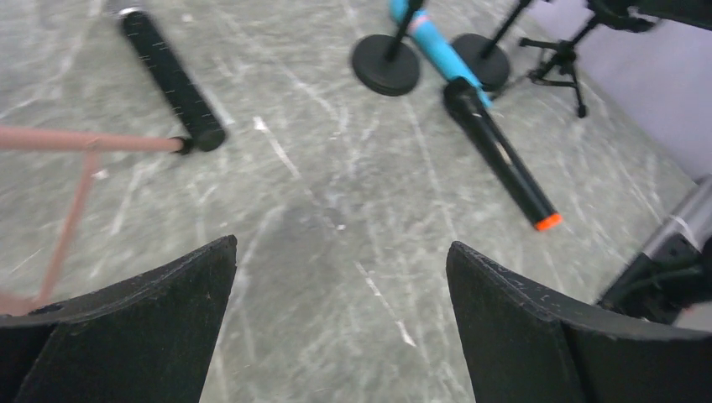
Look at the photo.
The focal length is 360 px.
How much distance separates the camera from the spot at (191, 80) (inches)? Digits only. 16.3
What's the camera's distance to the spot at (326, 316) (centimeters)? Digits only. 37.3
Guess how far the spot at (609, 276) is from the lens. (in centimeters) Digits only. 48.7
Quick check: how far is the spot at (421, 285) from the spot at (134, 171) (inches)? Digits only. 13.3
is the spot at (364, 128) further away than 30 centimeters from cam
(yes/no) Yes
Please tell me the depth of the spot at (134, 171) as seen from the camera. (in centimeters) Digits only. 38.5
